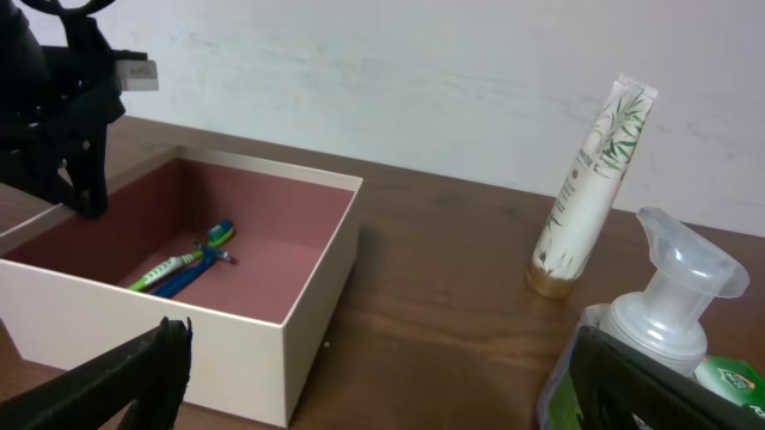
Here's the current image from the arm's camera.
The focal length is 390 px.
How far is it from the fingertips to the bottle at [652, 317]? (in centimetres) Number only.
15.9
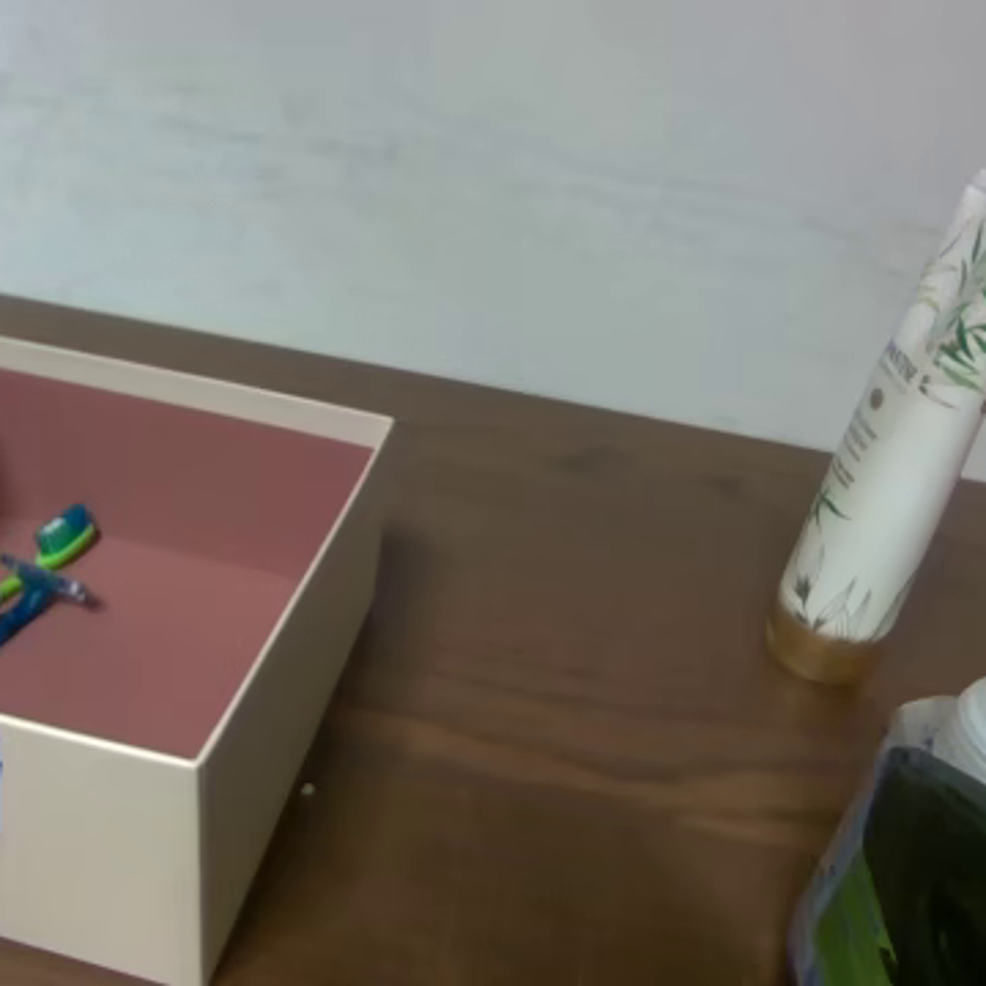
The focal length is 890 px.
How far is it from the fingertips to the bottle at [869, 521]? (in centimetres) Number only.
29.8
